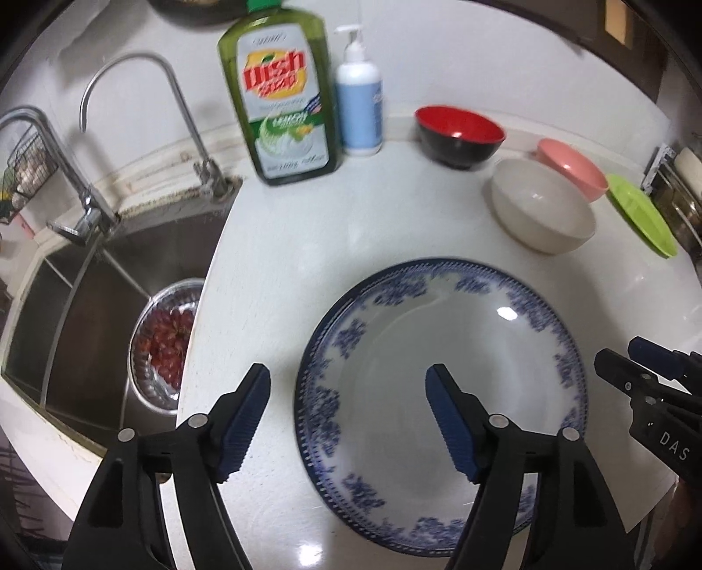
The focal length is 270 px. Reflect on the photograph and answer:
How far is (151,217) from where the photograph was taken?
327 millimetres

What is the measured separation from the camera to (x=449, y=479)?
0.131 meters

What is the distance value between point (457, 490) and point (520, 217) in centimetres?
21.4

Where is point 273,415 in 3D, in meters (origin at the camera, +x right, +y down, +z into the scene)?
(-0.050, 0.078, 0.163)

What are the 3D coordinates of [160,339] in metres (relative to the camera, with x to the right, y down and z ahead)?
(-0.288, 0.063, 0.340)

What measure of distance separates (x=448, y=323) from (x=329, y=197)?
18.1cm

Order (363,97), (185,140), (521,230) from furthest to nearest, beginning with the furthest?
1. (185,140)
2. (363,97)
3. (521,230)

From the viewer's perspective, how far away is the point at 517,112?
282 millimetres

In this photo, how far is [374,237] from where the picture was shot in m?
0.238

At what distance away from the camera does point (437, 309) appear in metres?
0.188

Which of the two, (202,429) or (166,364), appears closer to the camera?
(202,429)

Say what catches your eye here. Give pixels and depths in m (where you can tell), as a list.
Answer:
- red-and-black bowl (459, 133)
- beige bowl (542, 206): 0.241 m
- green dish soap bottle (280, 95): 0.196 m
- green plate (640, 215)
- sink (88, 280)
- large blue-and-white floral plate (395, 394): 0.163 m

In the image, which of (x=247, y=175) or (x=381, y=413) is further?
(x=247, y=175)

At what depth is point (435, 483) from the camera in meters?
0.130

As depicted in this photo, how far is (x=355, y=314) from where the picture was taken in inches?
7.18

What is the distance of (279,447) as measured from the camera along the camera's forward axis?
151 millimetres

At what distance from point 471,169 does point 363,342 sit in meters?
0.274

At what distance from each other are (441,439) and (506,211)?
19.7cm
